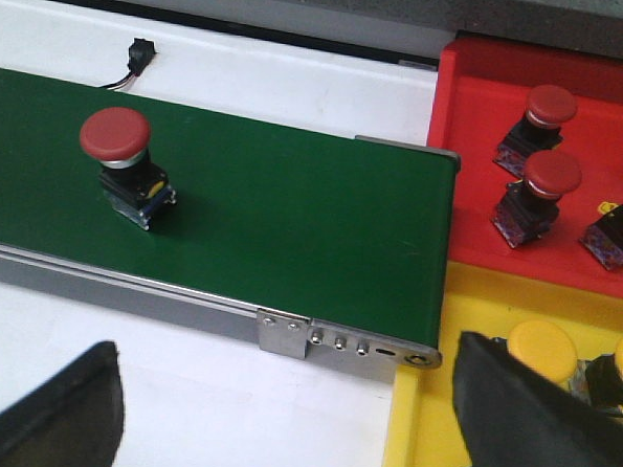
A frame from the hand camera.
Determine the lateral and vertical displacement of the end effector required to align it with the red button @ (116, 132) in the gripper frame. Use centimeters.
10.1 centimetres left and 2.2 centimetres up.
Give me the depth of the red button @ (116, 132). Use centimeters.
29.7 centimetres.
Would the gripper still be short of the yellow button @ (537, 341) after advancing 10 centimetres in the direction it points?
Yes.
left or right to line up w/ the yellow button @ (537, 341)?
Right.
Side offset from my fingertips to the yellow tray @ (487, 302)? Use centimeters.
14.6 centimetres right.
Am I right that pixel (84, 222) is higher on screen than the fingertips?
Yes.
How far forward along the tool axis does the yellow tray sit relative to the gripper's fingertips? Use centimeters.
24.8 centimetres.
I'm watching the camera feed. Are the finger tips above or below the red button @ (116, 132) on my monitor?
Below.
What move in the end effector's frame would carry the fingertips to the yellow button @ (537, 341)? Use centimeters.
13.9 centimetres right, 8.8 centimetres down and 15.7 centimetres forward.
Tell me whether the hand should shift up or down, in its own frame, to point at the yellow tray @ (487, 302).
Down.
